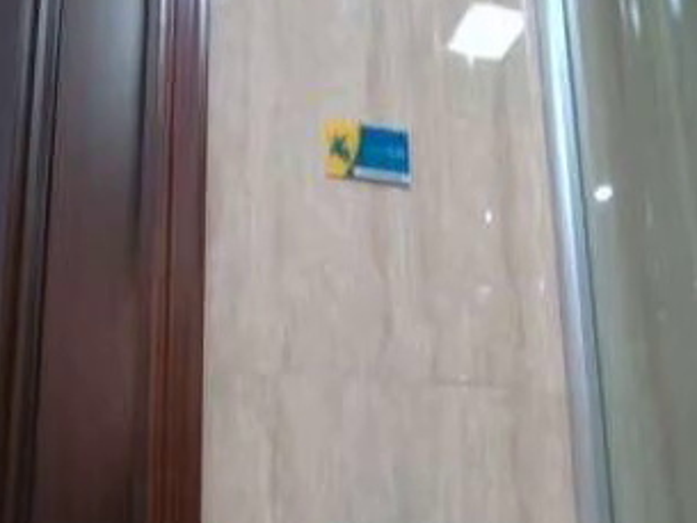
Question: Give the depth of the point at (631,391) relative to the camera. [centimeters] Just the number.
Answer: 93.2

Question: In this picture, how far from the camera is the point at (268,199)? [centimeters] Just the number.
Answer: 94.4

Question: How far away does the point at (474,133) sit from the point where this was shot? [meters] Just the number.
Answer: 1.061

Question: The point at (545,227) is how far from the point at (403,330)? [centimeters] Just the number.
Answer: 25.6

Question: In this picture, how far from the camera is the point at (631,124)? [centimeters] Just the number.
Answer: 101.8

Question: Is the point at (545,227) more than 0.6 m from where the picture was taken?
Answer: Yes.

